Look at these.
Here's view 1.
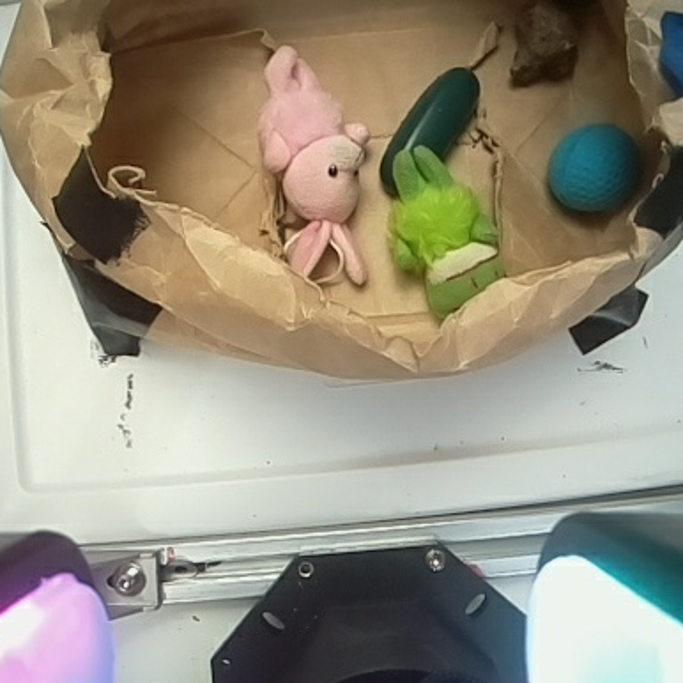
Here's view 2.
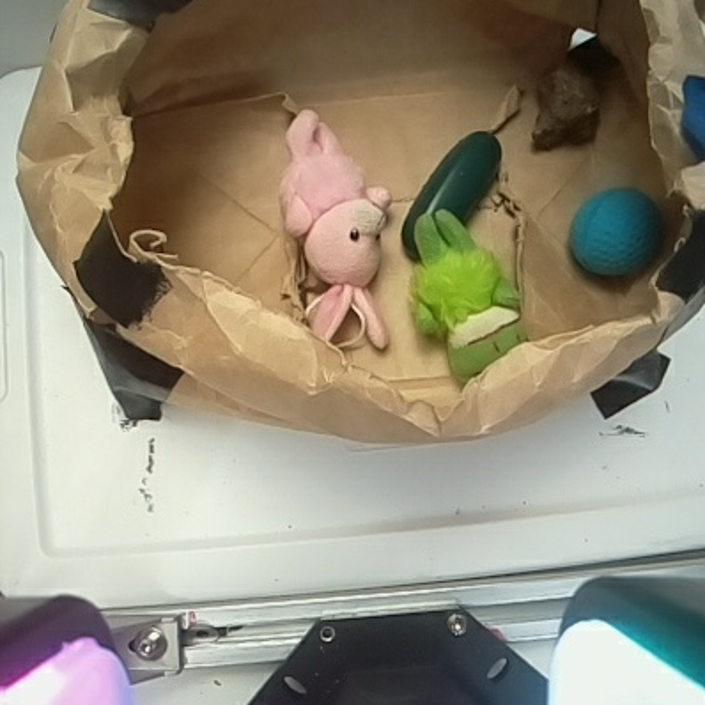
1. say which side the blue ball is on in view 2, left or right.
Right
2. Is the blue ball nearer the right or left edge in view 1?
Right
